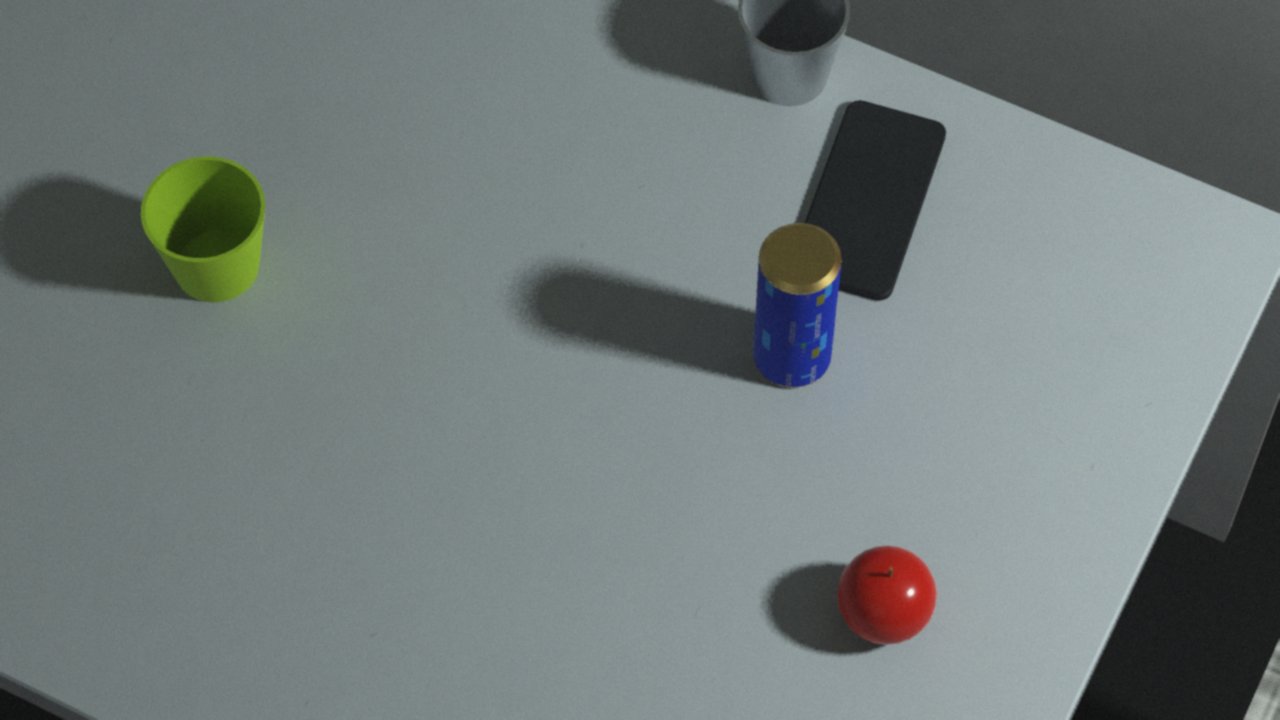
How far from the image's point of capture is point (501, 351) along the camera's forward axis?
211.3cm

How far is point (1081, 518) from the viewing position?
2.050m

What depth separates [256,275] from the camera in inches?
84.26

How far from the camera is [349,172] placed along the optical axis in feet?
7.161

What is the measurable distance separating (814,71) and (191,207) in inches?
17.33

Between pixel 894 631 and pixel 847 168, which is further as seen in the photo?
pixel 847 168

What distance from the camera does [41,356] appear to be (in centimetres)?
211.2

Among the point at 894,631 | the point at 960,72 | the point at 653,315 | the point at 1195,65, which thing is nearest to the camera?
the point at 894,631

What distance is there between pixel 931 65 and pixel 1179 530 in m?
0.670

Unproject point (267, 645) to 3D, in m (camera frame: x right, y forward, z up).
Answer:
(-0.240, 2.009, -0.184)

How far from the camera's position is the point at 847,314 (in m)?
2.126

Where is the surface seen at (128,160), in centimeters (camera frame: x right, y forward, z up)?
(-36.0, 218.8, 14.0)

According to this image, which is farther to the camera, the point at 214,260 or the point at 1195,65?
the point at 1195,65

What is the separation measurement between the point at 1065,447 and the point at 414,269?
461mm

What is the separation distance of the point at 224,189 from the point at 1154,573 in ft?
4.126

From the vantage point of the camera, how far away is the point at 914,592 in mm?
1966

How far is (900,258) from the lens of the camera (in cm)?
213.8
